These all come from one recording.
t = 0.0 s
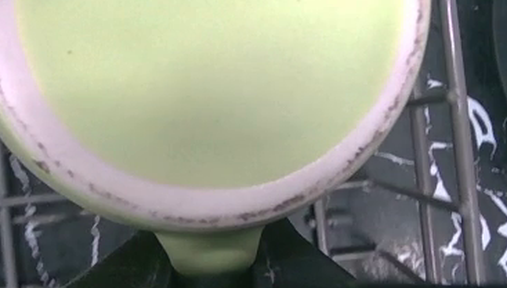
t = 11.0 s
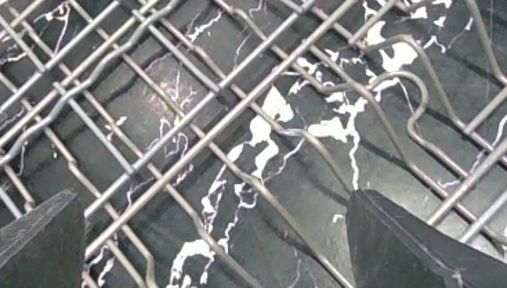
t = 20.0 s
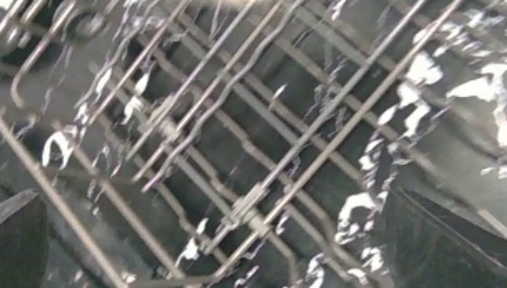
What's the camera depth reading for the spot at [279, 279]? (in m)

About 0.348 meters

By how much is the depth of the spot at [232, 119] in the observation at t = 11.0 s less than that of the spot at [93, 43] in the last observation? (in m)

0.136 meters

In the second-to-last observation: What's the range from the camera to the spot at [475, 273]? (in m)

About 0.091 meters

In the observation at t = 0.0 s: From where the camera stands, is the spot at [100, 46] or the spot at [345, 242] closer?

The spot at [100, 46]

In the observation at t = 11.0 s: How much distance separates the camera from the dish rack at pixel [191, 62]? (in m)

About 0.314 meters

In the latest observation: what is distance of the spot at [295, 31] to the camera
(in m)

About 0.367 meters

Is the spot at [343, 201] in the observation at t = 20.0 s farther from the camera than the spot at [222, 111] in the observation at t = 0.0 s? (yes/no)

Yes

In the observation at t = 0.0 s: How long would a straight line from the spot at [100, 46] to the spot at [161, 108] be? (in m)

About 0.011 meters

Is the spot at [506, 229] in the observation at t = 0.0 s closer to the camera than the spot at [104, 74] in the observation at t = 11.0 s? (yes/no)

Yes

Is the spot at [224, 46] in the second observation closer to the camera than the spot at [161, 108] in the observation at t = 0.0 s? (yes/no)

No

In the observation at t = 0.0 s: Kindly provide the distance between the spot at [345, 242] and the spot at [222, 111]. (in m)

About 0.179 meters

